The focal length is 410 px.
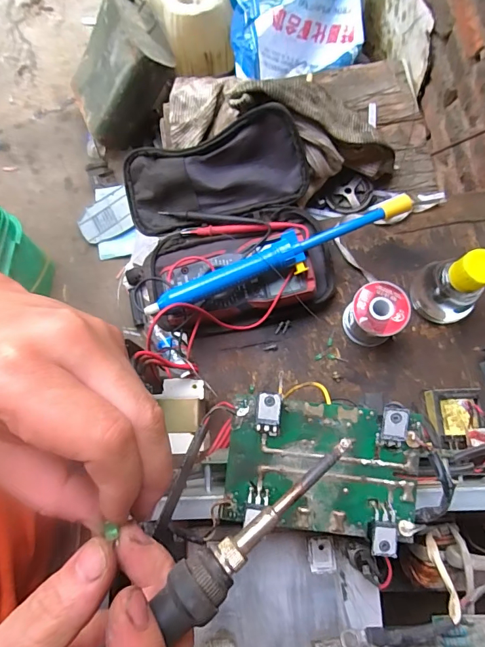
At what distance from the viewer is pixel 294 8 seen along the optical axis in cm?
111.5

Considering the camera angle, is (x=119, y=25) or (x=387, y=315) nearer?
(x=387, y=315)

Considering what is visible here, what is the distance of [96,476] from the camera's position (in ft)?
0.493

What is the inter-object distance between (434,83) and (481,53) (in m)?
0.172

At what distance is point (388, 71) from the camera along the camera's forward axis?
605 mm

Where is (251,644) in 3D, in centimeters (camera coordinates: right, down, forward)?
(0.7, 24.5, 31.0)

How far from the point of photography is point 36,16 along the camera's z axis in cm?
202.8

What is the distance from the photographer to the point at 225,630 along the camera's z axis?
12.37 inches

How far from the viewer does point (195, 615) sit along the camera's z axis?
147 millimetres

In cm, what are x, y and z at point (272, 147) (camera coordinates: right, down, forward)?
(3.7, -21.6, 50.0)

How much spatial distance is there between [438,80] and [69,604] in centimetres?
116.3

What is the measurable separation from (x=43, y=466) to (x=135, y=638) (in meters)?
0.073

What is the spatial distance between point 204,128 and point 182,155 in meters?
0.046

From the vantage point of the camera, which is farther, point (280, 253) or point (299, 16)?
point (299, 16)

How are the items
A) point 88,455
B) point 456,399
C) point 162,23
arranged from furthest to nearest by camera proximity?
point 162,23 → point 456,399 → point 88,455

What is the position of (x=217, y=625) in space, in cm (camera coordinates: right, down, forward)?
(-2.0, 23.4, 31.6)

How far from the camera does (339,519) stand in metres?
0.270

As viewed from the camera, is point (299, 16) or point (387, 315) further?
point (299, 16)

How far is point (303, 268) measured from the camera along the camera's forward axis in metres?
0.472

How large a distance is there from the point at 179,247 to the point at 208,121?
0.540ft

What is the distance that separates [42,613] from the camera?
0.151 m

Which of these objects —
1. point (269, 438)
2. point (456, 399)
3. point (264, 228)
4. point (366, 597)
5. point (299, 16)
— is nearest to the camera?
point (269, 438)

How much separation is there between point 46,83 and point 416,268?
203.6cm
